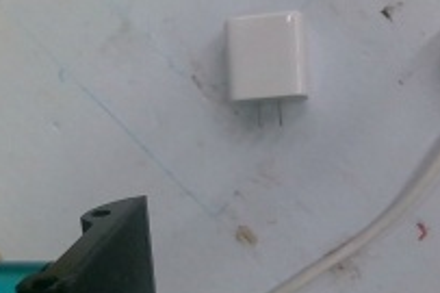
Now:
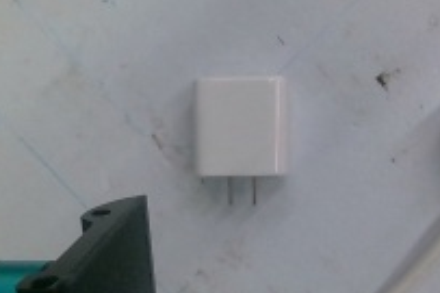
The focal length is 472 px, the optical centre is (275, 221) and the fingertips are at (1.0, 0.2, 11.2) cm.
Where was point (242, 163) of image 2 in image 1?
[269, 90]
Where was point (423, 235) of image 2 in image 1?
[432, 147]
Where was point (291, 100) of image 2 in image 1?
[308, 34]
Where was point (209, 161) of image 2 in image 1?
[240, 90]
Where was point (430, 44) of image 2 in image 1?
out of view
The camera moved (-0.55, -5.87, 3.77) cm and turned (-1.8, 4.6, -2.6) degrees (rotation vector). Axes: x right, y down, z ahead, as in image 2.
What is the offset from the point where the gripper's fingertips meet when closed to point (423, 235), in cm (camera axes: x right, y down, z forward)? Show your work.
In image 1: (432, 147)
Lens distortion: small
With the camera's turn undone = (432, 147) rotated by (1.8, -4.6, 2.6) degrees = (395, 140)
Parallax in y = 140 - 235 = -95 px
Pixels from centre = 140 - 221 = -81 px
Depth = (focal length * move down - pixels from centre * move ahead) / parallax = (472 * (-5.87) - (-81) * 3.77) / (-95) = (-2770.64 - (-305.37)) / (-95) = -2465.27 / (-95) = 26.0 cm
Right of the camera = (x - centre x) * depth / focal length = (423 - 275) * 26.0 / 472 = 8.2 cm
Down from the camera = (y - centre y) * depth / focal length = (235 - 221) * 26.0 / 472 = 0.8 cm
Offset = (right, down, depth) - fingertips = (8.2, 0.8, 26.0) - (1.0, 0.2, 11.2) = (7.2, 0.6, 14.8) cm
If I closed now, would that point be between the fingertips? no
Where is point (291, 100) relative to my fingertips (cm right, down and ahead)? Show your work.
In image 1: (308, 34)
Lens distortion: small
With the camera's turn undone = (308, 34) rotated by (1.8, -4.6, 2.6) degrees = (279, 18)
Parallax in y = 18 - 100 = -82 px
Pixels from centre = 18 - 221 = -203 px
Depth = (focal length * move down - pixels from centre * move ahead) / parallax = (472 * (-5.87) - (-203) * 3.77) / (-82) = (-2770.64 - (-765.31)) / (-82) = -2005.33 / (-82) = 24.5 cm
Right of the camera = (x - centre x) * depth / focal length = (291 - 275) * 24.5 / 472 = 0.8 cm
Down from the camera = (y - centre y) * depth / focal length = (100 - 221) * 24.5 / 472 = -6.3 cm
Offset = (right, down, depth) - fingertips = (0.8, -6.3, 24.5) - (1.0, 0.2, 11.2) = (-0.2, -6.5, 13.3) cm
If I closed now, would that point be between the fingertips? no
